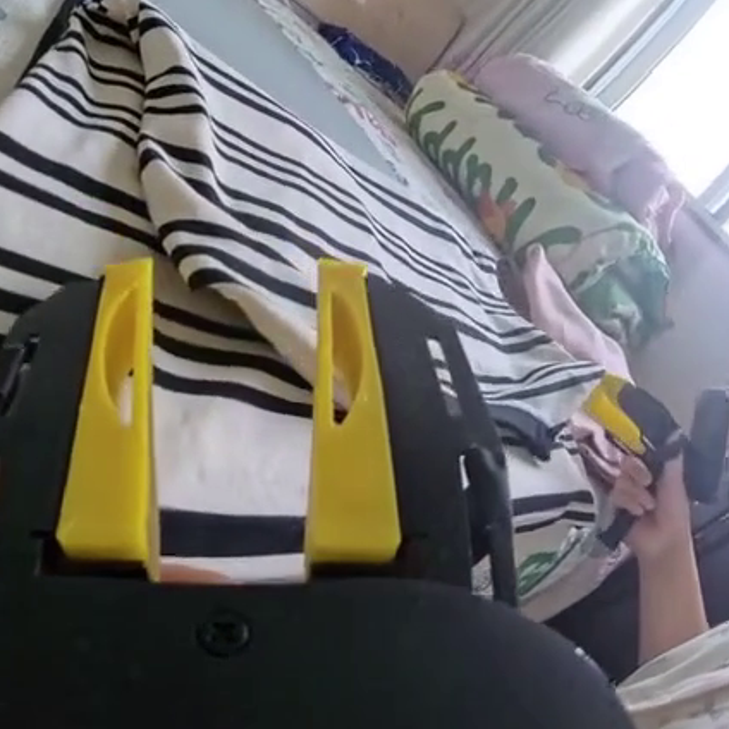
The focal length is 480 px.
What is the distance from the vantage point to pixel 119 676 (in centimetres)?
4.6

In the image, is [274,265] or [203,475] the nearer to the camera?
[203,475]

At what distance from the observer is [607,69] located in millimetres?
2735

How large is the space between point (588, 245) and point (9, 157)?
65.40 inches

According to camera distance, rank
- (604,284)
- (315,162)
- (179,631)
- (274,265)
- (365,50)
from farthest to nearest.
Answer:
1. (365,50)
2. (604,284)
3. (315,162)
4. (274,265)
5. (179,631)

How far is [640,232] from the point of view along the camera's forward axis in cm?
156.9

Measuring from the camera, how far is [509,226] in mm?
1721

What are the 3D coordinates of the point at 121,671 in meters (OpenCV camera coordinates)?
(-0.025, 0.037, 0.046)

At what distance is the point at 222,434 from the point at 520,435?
0.434 m

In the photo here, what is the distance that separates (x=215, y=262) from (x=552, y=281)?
3.751 ft

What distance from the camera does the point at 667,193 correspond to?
1615mm

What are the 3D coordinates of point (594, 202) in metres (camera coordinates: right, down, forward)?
(0.847, -0.527, 1.610)

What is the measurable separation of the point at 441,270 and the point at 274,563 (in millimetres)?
575

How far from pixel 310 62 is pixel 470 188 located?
0.818 metres

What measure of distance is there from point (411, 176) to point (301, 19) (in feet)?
6.196

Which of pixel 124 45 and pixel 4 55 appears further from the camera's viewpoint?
pixel 124 45

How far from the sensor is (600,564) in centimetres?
106.9

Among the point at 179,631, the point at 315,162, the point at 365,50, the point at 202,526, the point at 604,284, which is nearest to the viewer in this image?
the point at 179,631

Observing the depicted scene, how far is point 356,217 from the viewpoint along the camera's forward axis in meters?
0.594

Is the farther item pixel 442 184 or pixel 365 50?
pixel 365 50

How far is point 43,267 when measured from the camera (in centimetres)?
23.1

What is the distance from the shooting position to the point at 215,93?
0.481 metres

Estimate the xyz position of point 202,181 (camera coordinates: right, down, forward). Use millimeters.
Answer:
(-126, -143, 347)
